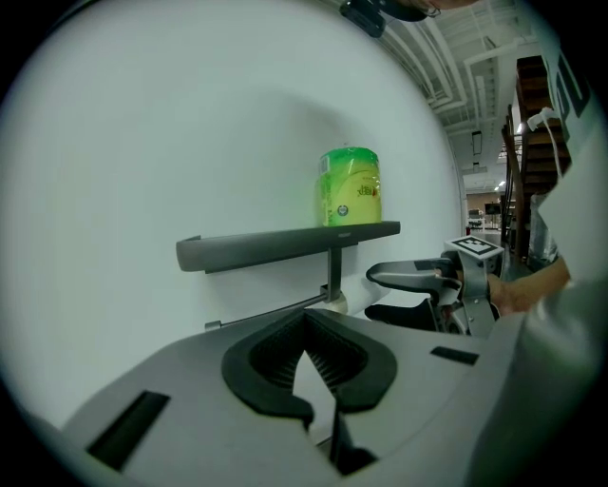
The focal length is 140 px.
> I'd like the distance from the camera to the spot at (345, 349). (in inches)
The spot at (345, 349) has a depth from the camera of 2.5in.
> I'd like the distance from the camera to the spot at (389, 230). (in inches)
The spot at (389, 230) has a depth from the camera of 7.4in.
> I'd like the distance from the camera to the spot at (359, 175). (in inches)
The spot at (359, 175) has a depth from the camera of 6.5in.
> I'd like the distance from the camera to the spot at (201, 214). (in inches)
The spot at (201, 214) has a depth from the camera of 6.1in.
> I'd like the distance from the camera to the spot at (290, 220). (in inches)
The spot at (290, 220) has a depth from the camera of 8.4in.
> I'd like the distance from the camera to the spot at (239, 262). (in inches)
The spot at (239, 262) has a depth from the camera of 3.7in.
